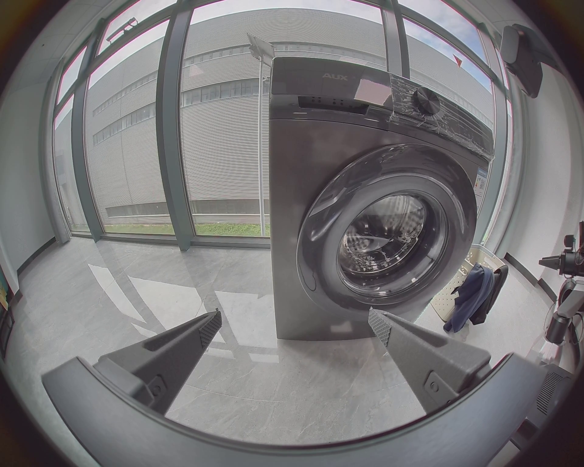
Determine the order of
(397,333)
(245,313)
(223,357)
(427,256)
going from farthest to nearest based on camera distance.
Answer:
(245,313) > (223,357) > (427,256) > (397,333)

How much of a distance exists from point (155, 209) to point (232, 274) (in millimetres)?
931

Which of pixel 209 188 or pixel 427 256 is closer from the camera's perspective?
pixel 427 256

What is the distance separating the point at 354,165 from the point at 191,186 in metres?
1.17

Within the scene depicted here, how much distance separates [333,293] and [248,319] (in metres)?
0.47

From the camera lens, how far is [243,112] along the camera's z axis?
0.80 m

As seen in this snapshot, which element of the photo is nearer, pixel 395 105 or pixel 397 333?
pixel 397 333

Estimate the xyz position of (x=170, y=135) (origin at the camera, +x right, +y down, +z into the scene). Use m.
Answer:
(-0.786, -0.639, 0.770)

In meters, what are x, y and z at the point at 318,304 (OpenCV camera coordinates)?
(0.068, 0.183, 0.386)

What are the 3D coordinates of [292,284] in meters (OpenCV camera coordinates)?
(0.003, 0.133, 0.399)

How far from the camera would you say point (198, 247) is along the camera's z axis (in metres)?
1.15

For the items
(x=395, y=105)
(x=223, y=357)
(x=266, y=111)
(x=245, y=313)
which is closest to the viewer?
(x=395, y=105)

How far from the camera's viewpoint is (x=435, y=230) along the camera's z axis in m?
0.32

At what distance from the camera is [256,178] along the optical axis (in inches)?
39.51

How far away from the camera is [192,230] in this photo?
1.16m

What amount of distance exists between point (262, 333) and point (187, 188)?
1.08m

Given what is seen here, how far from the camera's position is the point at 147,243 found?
45.03 inches

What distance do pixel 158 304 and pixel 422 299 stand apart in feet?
3.76

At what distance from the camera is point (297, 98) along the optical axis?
0.21 meters

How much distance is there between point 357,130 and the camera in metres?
0.23

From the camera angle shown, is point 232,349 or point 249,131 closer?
point 232,349

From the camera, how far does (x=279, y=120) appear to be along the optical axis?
23.3 cm

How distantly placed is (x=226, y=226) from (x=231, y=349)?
2.861 feet
